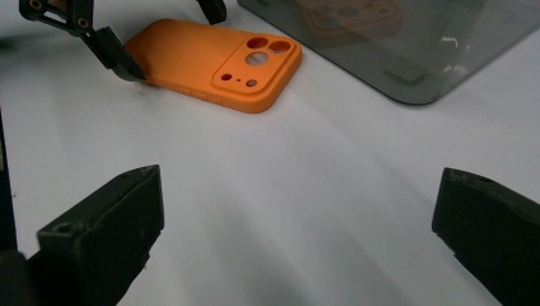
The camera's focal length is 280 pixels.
Distance from camera to the spot at pixel (71, 148) minus distance to the spot at pixel (208, 209): what is it?
=> By about 4.1 centimeters.
distance from camera to the spot at pixel (224, 212)?
=> 14.5 centimeters, roughly.
If I'm looking through this camera, how far away is the spot at pixel (432, 267)?
=> Close to 11.7 centimeters.
Tell me the distance between the camera and the spot at pixel (382, 191).
=> 14.1 centimeters.
Where along the depth axis is the spot at pixel (490, 172), counting from the camera?
=> Somewhere near 14.1 centimeters.
Distance of the spot at pixel (375, 242) from camera < 5.3 centimeters?
=> No
